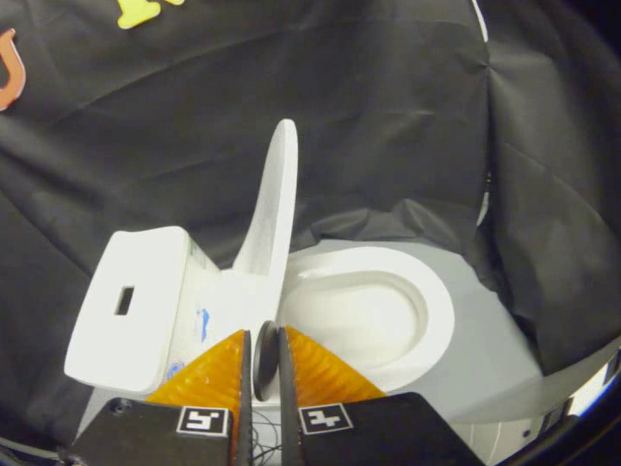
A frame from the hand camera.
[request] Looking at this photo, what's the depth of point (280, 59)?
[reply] 643 millimetres from the camera.
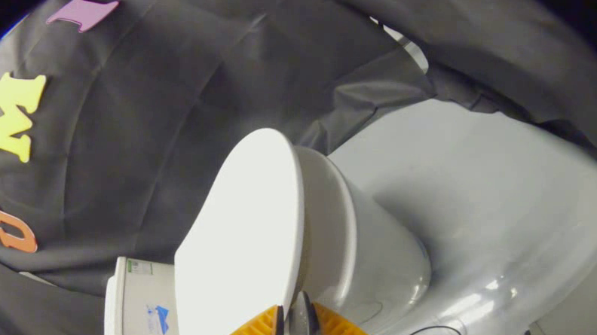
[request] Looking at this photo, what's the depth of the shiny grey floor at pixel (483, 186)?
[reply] 472 millimetres from the camera.
